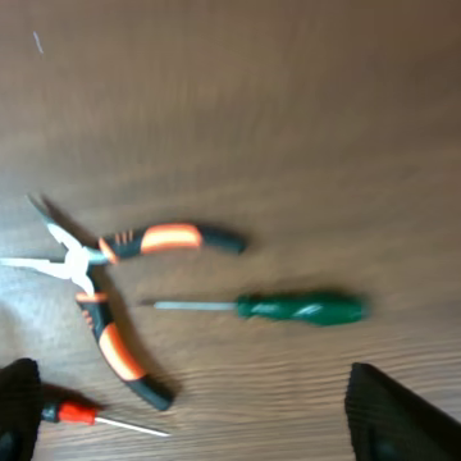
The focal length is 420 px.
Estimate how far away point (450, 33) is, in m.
0.247
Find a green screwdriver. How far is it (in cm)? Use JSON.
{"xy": [320, 307], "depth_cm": 23.7}
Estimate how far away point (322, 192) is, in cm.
25.4
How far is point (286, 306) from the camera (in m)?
0.243
